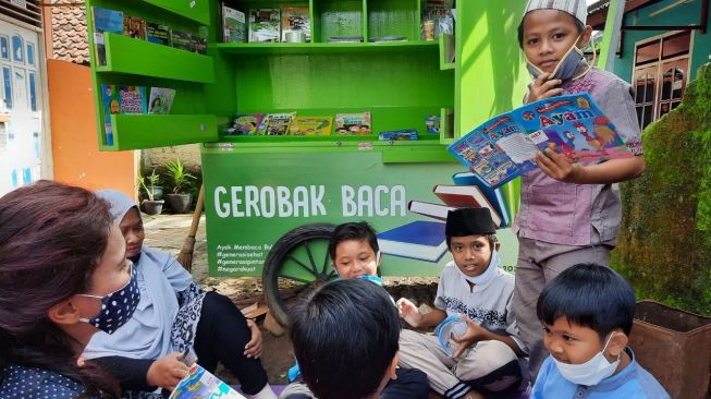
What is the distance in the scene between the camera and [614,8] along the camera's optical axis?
2.08 metres

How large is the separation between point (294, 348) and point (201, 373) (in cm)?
48

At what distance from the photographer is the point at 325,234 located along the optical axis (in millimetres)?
3248

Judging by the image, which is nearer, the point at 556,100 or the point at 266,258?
the point at 556,100

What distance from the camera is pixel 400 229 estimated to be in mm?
3305

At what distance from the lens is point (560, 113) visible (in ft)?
4.71

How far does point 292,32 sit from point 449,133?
4.54ft

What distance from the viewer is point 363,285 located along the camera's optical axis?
4.10ft

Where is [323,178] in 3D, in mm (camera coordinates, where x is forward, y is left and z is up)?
(3303, 202, 136)

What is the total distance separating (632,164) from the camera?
155cm

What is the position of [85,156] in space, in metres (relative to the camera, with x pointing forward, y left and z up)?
(5.75, 3.01, 0.48)

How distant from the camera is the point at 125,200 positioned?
83.0 inches

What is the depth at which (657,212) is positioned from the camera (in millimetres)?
2602

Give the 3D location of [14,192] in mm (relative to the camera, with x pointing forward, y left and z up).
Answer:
(1059, 699, 15)

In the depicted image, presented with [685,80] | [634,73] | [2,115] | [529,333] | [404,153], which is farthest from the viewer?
[634,73]

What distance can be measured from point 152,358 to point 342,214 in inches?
61.6

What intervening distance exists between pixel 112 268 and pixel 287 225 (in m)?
2.15

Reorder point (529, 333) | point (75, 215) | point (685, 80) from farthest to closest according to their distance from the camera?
point (685, 80) > point (529, 333) > point (75, 215)

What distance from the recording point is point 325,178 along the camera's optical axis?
10.8ft

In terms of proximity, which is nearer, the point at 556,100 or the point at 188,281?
the point at 556,100

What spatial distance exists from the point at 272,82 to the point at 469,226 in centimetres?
228

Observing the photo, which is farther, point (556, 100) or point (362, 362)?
point (556, 100)

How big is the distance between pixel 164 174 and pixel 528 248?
749 centimetres
